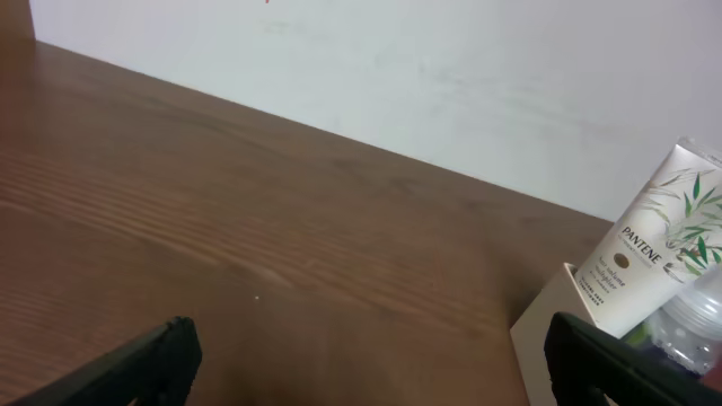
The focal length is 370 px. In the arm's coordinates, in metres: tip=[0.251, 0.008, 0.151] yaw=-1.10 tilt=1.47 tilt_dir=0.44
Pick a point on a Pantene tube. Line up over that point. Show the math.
Pantene tube: at (658, 249)
Where the gripper would land: below the image
Error right in the image ~ 0.210 m
Error up in the image ~ 0.126 m
Image right, in the arm's axes = (cos(yaw), sin(yaw)) = (cos(-1.10), sin(-1.10)) = (0.454, -0.891)
Image up, in the arm's axes = (-sin(yaw), cos(yaw)) = (0.891, 0.454)
Move = error right * image right + error up * image up = 0.210 * (0.454, -0.891) + 0.126 * (0.891, 0.454) = (0.208, -0.130) m
Goal = tip + move = (0.251, 0.008) + (0.208, -0.130) = (0.459, -0.122) m
Distance to move = sqrt(0.208**2 + (-0.130)**2) = 0.245 m
Lined up to begin with (within 0.02 m)? 0.245 >= 0.02, so no
